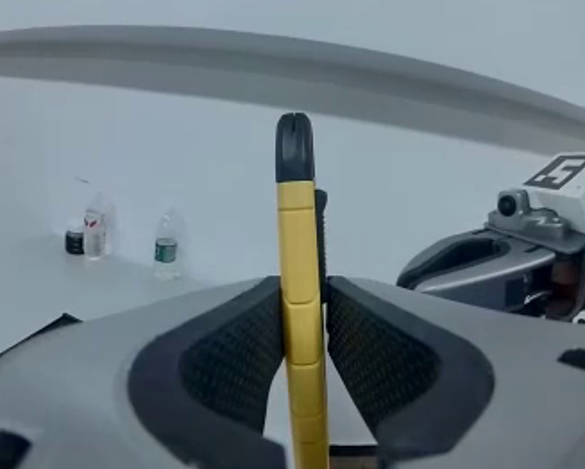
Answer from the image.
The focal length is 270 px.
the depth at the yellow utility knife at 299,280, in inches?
Approx. 4.1 in
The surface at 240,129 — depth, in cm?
Approx. 72.9 cm
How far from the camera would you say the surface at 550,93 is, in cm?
Approx. 51.0 cm
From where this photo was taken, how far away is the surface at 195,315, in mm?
Approx. 76 mm
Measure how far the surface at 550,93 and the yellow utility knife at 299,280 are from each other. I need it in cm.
Approx. 91.5 cm
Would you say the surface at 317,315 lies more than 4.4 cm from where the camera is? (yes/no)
Yes
